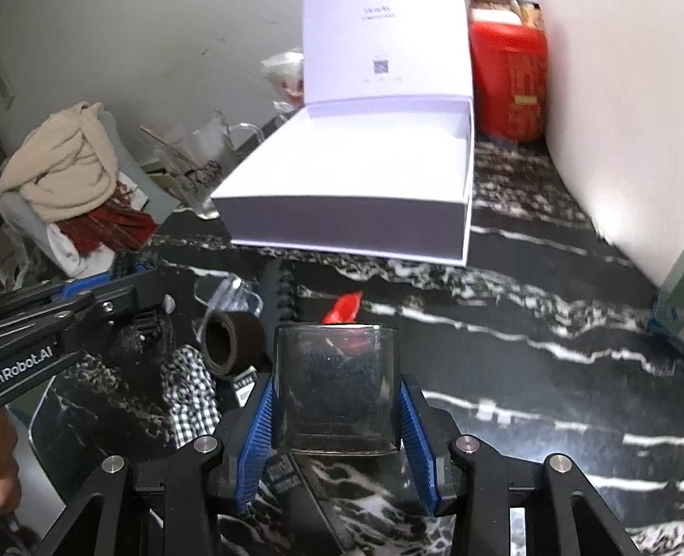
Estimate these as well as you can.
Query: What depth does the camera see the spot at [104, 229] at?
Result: 0.728 metres
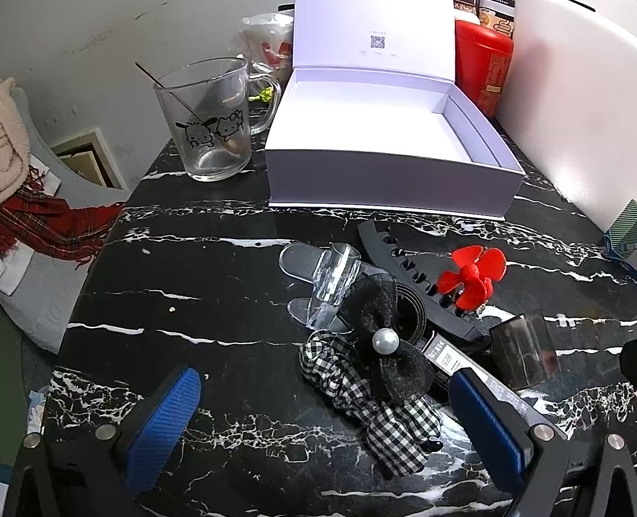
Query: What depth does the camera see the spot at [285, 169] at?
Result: 0.232 metres
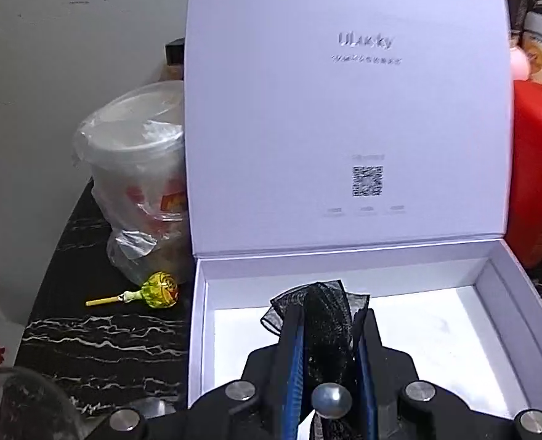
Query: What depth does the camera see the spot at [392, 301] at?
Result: 0.274 metres
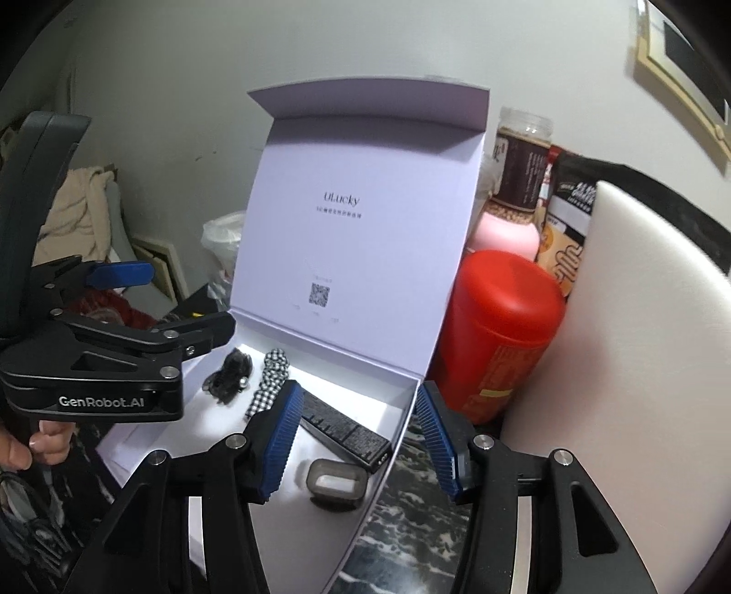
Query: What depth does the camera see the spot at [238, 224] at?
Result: 0.297 metres
